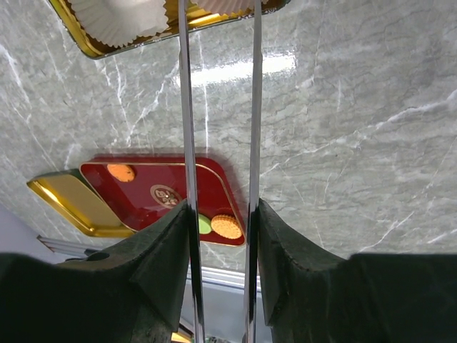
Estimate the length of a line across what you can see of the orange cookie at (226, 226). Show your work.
True size ≈ 4.4 cm
Endpoints: (211, 222), (240, 230)
Size in the image = √((240 - 211)² + (230 - 222)²) = 30 px
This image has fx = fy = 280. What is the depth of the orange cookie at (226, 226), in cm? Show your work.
Depth = focal length × true size / size in the image = 280 × 4.4 / 30 = 41.1 cm
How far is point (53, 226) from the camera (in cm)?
70.3
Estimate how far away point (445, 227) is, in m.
0.295
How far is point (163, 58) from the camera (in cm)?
26.2
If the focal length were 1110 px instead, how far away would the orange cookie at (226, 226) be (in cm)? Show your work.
Depth = focal length × true size / size in the image = 1110 × 4.4 / 30 = 162.8 cm
